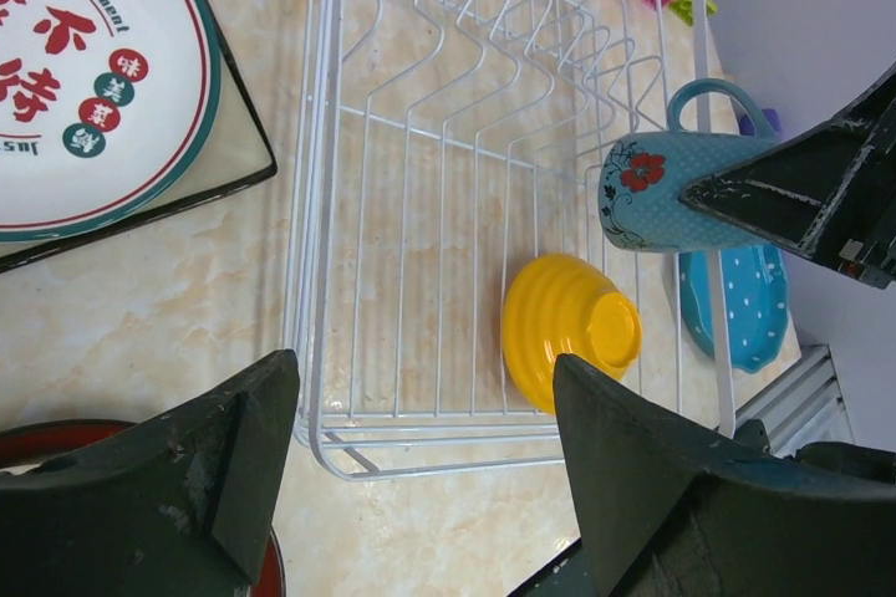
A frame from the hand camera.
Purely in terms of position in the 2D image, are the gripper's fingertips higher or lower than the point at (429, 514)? The gripper's fingertips are higher in the 2D image.
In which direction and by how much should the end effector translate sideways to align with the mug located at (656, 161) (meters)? The sideways correction needed to align the end effector with the mug located at (656, 161) is 0.144 m right.
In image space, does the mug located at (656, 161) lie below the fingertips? Nope.
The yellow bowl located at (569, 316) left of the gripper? Nope
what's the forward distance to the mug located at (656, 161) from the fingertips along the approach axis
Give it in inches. Along the gripper's pointing direction, the mug located at (656, 161) lies ahead of the fingertips by 7.7 in.
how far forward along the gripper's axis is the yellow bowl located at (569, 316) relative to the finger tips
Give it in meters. The along-axis distance from the fingertips to the yellow bowl located at (569, 316) works out to 0.145 m.
